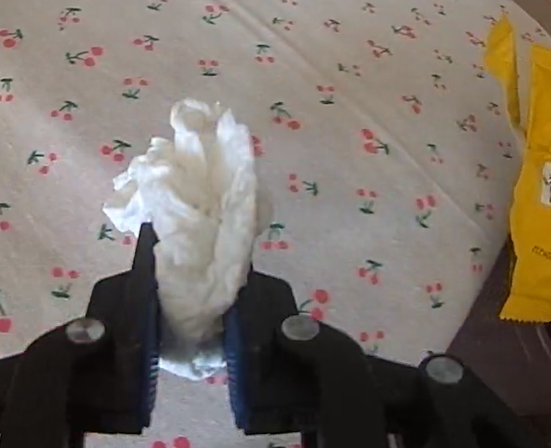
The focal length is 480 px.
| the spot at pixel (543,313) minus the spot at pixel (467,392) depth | 112 millimeters. |
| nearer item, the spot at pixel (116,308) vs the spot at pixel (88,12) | The spot at pixel (116,308). |
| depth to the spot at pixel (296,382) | 80 millimeters. |
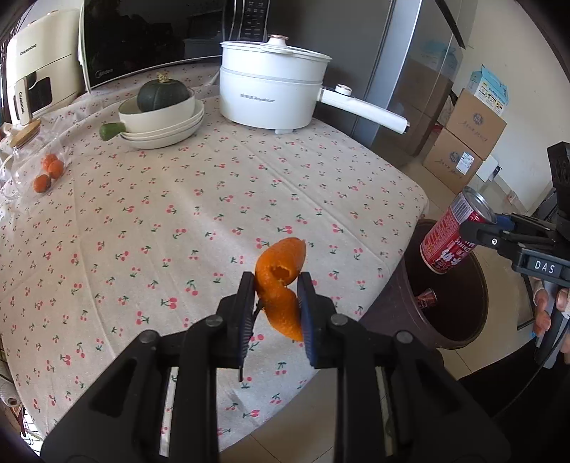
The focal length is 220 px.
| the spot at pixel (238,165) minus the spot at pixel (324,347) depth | 260 millimeters. |
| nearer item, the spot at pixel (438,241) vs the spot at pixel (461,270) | The spot at pixel (438,241). |
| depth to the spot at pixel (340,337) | 70 millimeters. |
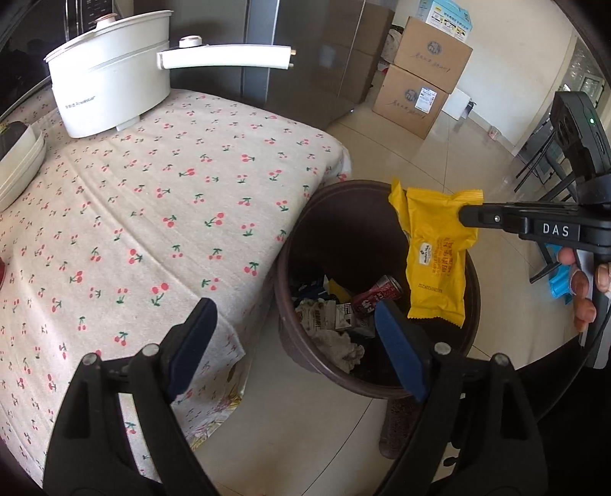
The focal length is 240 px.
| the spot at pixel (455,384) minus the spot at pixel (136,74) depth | -164 millimeters. |
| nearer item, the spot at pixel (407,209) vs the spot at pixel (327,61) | The spot at pixel (407,209). |
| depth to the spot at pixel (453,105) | 1395 millimeters. |
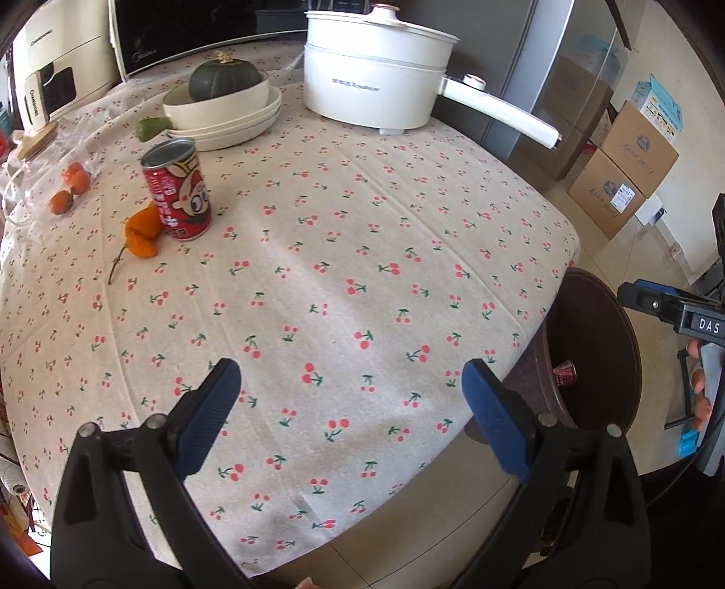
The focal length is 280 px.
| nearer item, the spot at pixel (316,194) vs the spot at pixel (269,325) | The spot at pixel (269,325). |
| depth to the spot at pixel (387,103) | 316 millimeters. |
